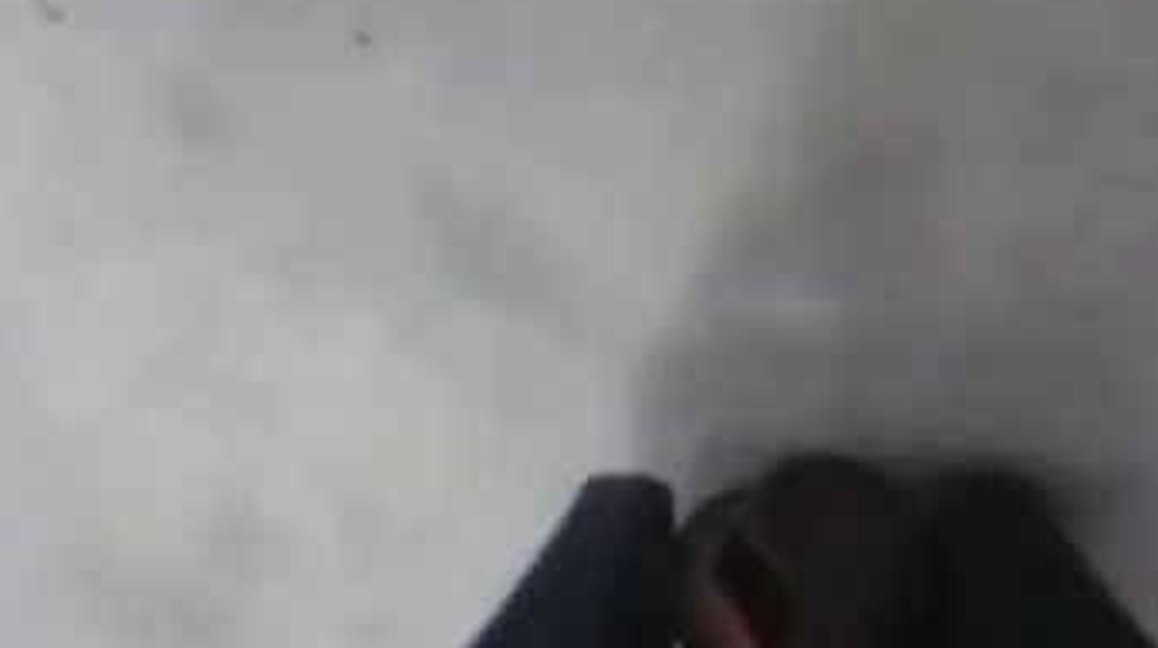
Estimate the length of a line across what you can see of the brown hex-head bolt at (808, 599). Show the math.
Real size ≈ 1.7 cm
Endpoints: (680, 599), (936, 599)
Size in the image = 936 − 680 = 256 px
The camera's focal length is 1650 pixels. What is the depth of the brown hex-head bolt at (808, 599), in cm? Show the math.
Depth = focal length × real size / size in the image = 1650 × 1.7 / 256 = 11.0 cm
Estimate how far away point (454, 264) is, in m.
0.121
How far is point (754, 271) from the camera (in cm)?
11.4
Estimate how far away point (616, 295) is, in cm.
11.8
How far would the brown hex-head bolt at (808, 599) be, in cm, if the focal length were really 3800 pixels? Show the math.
Depth = focal length × real size / size in the image = 3800 × 1.7 / 256 = 25.2 cm
